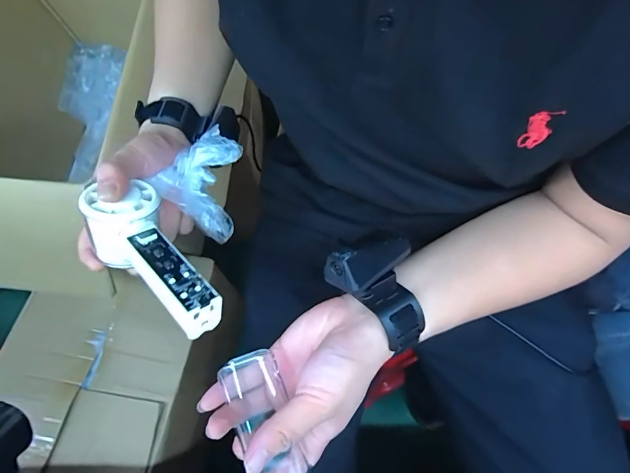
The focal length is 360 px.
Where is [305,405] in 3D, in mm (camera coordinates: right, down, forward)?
(-6, 110, 237)

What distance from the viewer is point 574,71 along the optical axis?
0.612ft

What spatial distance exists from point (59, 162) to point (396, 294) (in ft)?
3.47

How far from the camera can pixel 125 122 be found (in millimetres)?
466

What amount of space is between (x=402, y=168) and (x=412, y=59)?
0.342 ft

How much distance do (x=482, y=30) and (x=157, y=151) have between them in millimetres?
274

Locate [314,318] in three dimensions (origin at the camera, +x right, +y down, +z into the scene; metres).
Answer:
(-0.001, 0.064, 0.284)

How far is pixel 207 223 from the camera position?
0.34 m

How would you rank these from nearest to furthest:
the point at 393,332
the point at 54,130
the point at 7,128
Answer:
the point at 393,332, the point at 7,128, the point at 54,130

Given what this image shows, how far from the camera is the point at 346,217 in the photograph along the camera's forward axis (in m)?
0.40

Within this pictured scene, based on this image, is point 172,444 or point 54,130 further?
point 54,130

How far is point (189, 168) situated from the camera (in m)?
0.35

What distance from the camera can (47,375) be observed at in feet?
2.29

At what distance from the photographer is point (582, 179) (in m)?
0.28

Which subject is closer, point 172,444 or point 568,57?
point 568,57

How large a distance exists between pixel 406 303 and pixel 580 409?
0.24 metres

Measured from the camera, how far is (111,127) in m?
0.45

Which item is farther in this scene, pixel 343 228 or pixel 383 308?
pixel 343 228

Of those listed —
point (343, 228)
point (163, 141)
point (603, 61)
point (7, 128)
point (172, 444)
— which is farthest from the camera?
point (7, 128)

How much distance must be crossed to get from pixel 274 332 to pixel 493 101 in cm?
32.0

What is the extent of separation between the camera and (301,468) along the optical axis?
277 millimetres

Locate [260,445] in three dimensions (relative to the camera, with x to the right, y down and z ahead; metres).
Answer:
(-0.035, 0.132, 0.229)

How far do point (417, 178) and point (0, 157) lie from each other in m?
0.92
